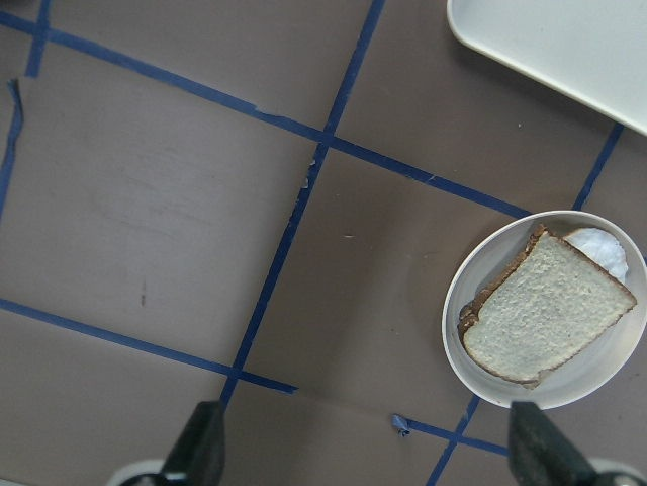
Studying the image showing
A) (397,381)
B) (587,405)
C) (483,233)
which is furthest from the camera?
(587,405)

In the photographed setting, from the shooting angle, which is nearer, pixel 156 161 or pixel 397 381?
pixel 156 161

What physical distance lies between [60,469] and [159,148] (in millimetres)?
368

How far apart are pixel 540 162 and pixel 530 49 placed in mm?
97

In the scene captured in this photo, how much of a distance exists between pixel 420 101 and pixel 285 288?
20.7 centimetres

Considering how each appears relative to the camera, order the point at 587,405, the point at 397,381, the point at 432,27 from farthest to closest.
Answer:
the point at 587,405, the point at 397,381, the point at 432,27

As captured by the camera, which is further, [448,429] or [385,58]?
[448,429]

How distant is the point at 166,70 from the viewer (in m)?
0.38

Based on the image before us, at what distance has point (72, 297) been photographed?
437 mm

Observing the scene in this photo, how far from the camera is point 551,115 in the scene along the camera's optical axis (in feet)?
1.34

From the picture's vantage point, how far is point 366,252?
0.44 metres

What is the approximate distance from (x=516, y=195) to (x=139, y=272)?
35.3 centimetres

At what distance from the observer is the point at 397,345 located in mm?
482

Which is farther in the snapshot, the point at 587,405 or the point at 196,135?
the point at 587,405

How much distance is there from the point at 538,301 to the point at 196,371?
339 millimetres

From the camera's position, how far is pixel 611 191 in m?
0.44

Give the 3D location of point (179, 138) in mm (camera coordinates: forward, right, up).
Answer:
(395, -127, 87)

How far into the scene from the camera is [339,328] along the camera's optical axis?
18.45 inches

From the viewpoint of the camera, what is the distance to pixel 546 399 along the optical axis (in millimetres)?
480

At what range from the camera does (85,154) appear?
0.40m

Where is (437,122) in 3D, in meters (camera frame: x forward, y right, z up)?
(0.405, 0.090, 0.103)

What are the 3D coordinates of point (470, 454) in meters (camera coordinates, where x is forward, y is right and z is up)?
(0.533, 0.157, -0.239)

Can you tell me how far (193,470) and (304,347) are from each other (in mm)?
369
